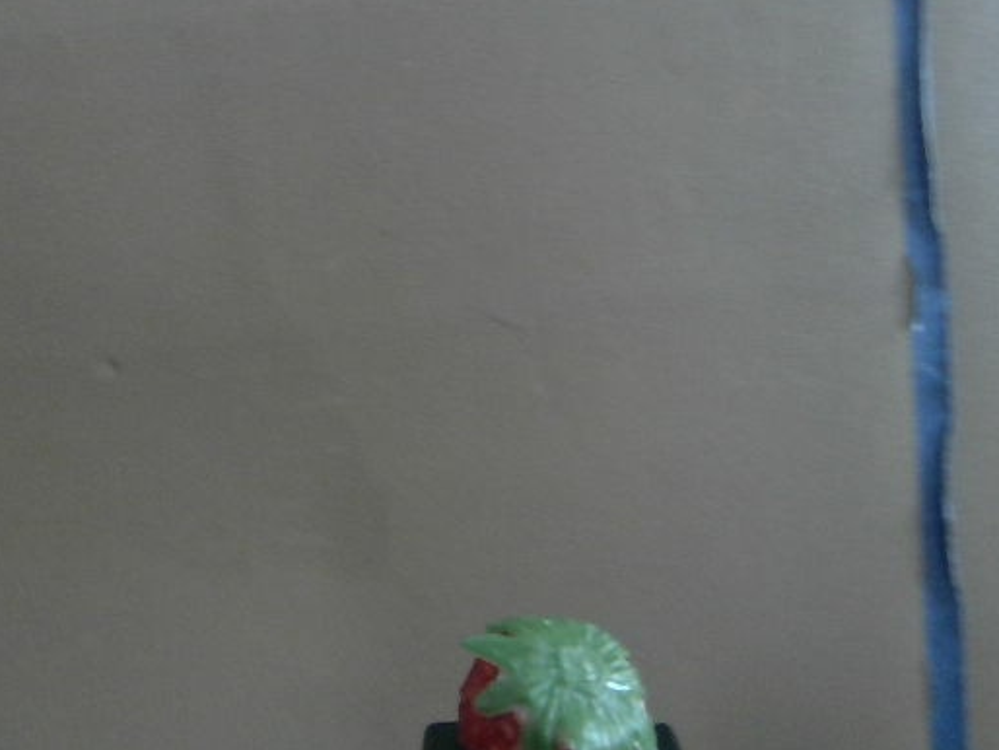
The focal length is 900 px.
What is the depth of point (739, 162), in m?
0.219
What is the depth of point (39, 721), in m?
0.214
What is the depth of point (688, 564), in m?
0.222
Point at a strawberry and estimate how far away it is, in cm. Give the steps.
Location: (552, 686)
Edges: (463, 685), (640, 685)
Apparent span = 640 - 463 = 177 px
Real span: about 2.9 cm
Distance = focal length * real span / apparent span = 900 * 2.9 / 177 = 14.7 cm
